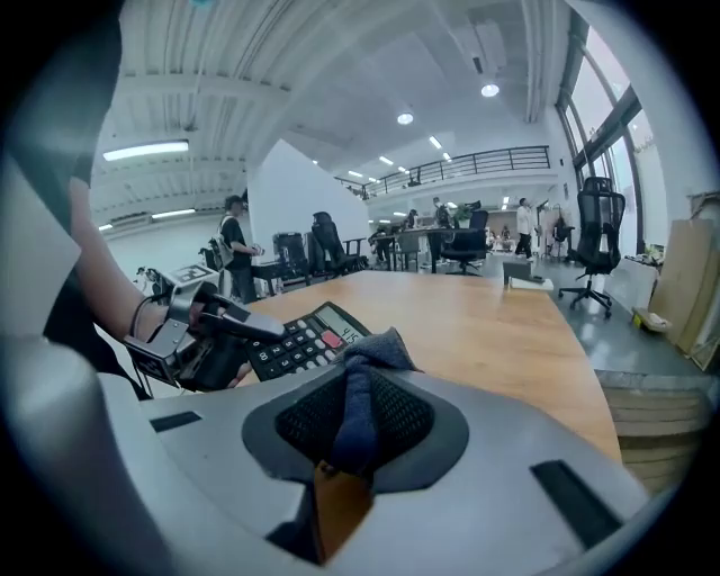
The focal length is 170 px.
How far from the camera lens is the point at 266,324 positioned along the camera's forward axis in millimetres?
188

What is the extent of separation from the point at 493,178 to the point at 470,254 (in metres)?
4.744

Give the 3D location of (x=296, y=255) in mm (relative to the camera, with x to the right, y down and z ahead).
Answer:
(-1315, -595, 3403)

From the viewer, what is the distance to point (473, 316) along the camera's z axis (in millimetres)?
375

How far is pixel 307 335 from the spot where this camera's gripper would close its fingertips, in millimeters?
125

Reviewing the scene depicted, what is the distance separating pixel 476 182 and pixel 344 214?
451.5 centimetres

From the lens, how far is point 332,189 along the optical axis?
174.09 inches

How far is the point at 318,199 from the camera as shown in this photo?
159.76 inches

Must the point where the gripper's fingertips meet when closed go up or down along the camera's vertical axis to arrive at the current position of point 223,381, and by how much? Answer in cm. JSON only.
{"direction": "down", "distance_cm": 5.8}

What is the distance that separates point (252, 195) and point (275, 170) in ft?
2.626

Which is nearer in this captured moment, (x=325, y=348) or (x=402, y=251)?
(x=325, y=348)

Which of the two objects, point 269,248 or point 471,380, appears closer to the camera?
point 471,380

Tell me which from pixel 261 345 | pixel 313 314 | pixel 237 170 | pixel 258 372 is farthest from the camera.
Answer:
pixel 237 170

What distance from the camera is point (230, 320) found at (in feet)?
0.528

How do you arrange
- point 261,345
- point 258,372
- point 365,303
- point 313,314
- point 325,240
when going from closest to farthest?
point 258,372, point 261,345, point 313,314, point 365,303, point 325,240

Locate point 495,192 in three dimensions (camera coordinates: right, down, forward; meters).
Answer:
(4.553, -3.062, 4.372)

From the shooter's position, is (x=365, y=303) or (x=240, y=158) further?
(x=240, y=158)

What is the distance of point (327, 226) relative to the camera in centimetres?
213.5

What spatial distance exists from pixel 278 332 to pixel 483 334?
1.208 feet

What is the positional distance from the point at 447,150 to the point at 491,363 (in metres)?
7.554

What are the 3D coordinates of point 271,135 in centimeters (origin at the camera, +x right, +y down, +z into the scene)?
(-125.7, -213.6, 180.5)

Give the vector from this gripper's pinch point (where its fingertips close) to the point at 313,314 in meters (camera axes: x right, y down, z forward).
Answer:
(-0.063, -0.007, 0.146)

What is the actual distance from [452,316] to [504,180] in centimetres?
649.2

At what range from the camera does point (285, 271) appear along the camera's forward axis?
1730mm

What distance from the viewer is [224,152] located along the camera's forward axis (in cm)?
209.1

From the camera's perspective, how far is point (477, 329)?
319 millimetres

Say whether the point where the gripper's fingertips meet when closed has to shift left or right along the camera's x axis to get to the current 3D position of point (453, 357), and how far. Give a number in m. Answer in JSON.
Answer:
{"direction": "right", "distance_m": 0.165}
